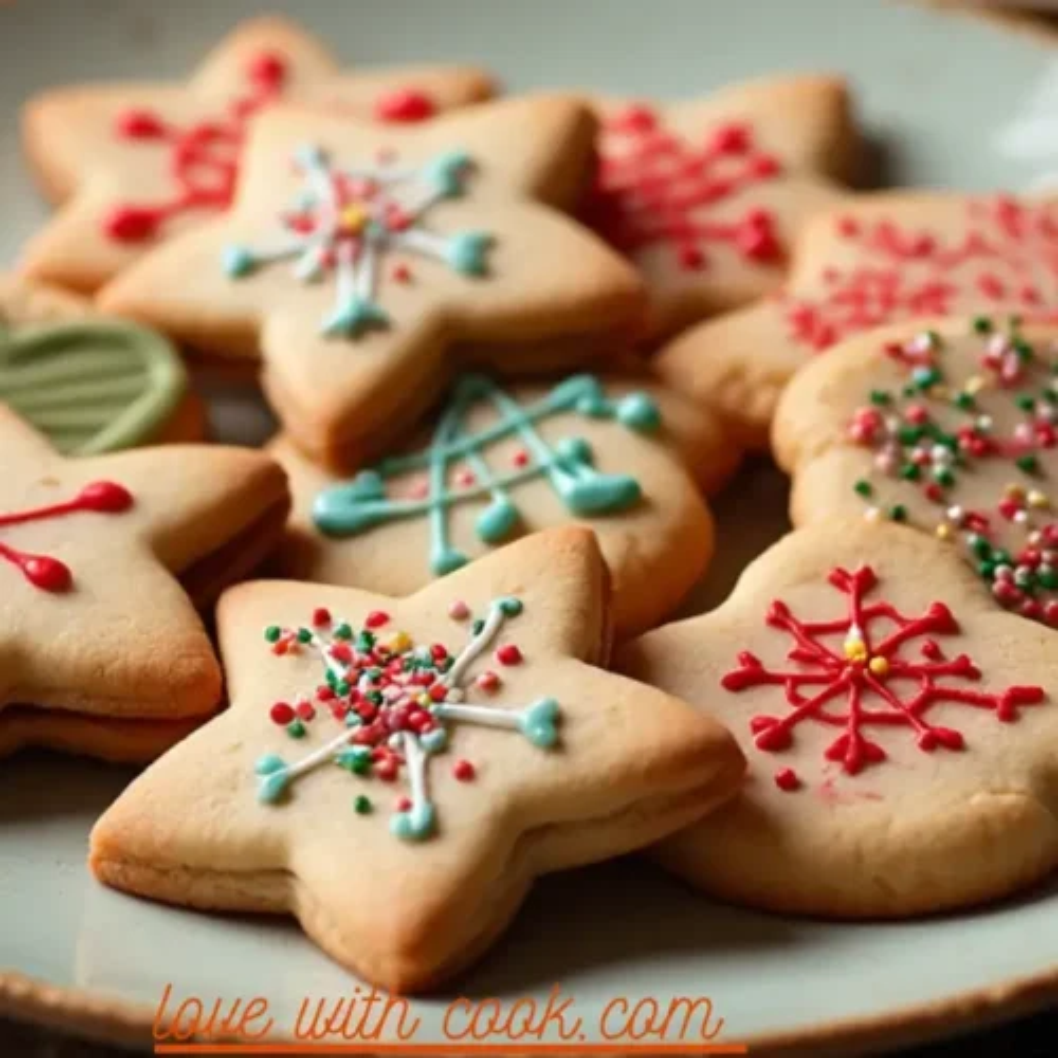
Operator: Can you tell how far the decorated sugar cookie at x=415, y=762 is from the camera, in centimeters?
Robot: 29.4
